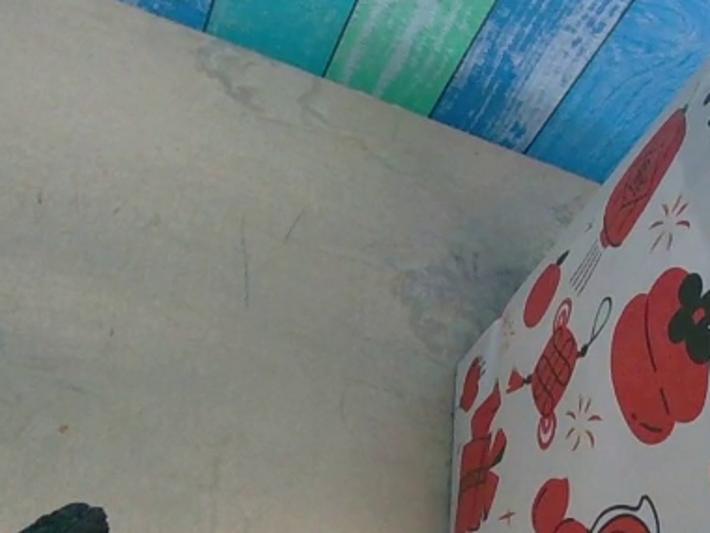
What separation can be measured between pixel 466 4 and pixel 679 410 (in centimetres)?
41.3

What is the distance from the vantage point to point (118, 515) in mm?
316

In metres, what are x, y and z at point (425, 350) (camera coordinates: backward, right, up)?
(-0.439, 0.043, -0.051)

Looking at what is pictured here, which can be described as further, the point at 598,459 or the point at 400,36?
the point at 400,36

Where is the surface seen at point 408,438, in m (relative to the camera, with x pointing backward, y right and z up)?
(-0.396, 0.030, -0.094)

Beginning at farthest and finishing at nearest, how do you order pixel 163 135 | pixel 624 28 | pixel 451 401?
pixel 624 28 → pixel 163 135 → pixel 451 401

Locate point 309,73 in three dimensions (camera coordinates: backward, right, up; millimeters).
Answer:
(-571, -34, 147)

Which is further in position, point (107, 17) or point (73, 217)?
point (107, 17)

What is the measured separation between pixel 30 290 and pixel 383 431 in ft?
0.617

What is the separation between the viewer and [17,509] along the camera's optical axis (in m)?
0.304

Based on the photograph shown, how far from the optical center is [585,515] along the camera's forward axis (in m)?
0.244

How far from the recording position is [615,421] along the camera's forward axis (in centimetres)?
24.2

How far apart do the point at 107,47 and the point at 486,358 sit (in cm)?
31.8

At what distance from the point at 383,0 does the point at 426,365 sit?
0.282m

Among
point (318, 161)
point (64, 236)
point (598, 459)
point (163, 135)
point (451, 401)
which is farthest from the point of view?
point (318, 161)

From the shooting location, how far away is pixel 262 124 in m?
0.510

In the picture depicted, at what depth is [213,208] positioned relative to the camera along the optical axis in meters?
0.446

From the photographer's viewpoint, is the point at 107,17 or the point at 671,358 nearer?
the point at 671,358

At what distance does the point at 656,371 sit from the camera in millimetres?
227

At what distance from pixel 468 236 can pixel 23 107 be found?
290mm

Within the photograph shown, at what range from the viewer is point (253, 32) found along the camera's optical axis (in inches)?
22.32

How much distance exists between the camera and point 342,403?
39.3cm

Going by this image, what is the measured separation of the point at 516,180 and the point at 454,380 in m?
0.222
